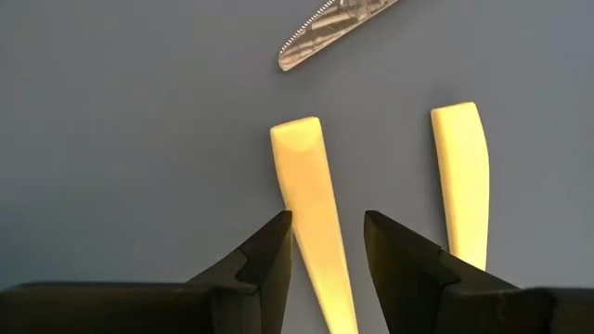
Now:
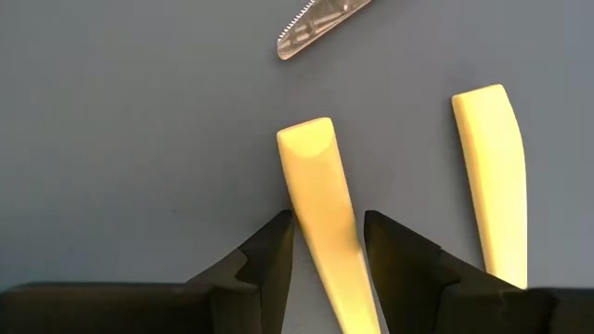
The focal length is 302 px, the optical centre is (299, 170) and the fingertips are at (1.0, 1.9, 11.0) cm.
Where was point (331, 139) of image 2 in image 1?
[319, 137]
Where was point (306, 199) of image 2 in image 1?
[296, 190]
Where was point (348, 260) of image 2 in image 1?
[332, 253]
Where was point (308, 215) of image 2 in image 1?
[297, 205]
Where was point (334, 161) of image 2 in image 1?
[321, 158]
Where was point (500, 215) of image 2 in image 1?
[465, 215]
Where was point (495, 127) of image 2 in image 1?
[465, 139]
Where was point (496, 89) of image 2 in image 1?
[469, 106]
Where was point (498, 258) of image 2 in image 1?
[463, 251]
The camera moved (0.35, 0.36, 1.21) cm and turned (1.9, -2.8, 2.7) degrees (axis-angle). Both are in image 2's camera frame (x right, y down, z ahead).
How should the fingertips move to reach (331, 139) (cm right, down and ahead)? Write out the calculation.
Same point in image 1: (319, 137)
Lens distortion: small, but the parallax is too slight for a reliable depth
Depth by eye ≈ 9.3 cm
Right of the camera = (x - centre x) * depth / focal length = (331 - 299) * 9.3 / 302 = 1.0 cm
Down from the camera = (y - centre y) * depth / focal length = (139 - 170) * 9.3 / 302 = -1.0 cm
From the fingertips = (right, down, depth) - fingertips = (1.0, -1.0, 9.3) - (1.0, 1.9, 11.0) = (0.0, -2.9, -1.7) cm
Between the fingers? no
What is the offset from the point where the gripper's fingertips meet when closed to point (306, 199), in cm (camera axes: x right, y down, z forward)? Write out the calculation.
Same point in image 1: (296, 190)
Lens distortion: small
Corrected for the turn = (296, 190) rotated by (-1.9, 2.8, -2.7) degrees = (312, 200)
Disparity in x = 312 - 306 = 6 px, too small to triangulate
Depth by eye ≈ 9.4 cm
Right of the camera = (x - centre x) * depth / focal length = (306 - 299) * 9.4 / 302 = 0.2 cm
Down from the camera = (y - centre y) * depth / focal length = (199 - 170) * 9.4 / 302 = 0.9 cm
From the fingertips = (right, down, depth) - fingertips = (0.2, 0.9, 9.4) - (1.0, 1.9, 11.0) = (-0.8, -1.0, -1.6) cm
Between the fingers? maybe
